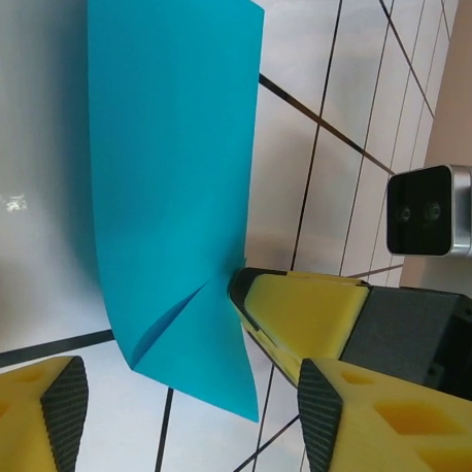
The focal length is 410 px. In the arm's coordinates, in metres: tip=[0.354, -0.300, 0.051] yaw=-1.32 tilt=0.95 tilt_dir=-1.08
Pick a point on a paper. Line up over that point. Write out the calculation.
Paper: at (175, 43)
Going straight down, the gripper lands at: (79, 324)
Gap right in the image ≈ 0.038 m
Gap up in the image ≈ 0.079 m
Image right, in the arm's axes = (cos(yaw), sin(yaw)) = (cos(-1.32), sin(-1.32)) = (0.248, -0.969)
Image up, in the arm's axes = (-sin(yaw), cos(yaw)) = (0.969, 0.248)
Move = gap right × image right + gap up × image up = 0.038 × (0.248, -0.969) + 0.079 × (0.969, 0.248) = (0.086, -0.017) m
Goal = tip + move = (0.354, -0.300) + (0.086, -0.017) = (0.440, -0.317) m
Distance to move = √(0.086² + (-0.017)²) = 0.088 m
Lined up before the move (within 0.02 m)? 0.088 ≥ 0.02, so no
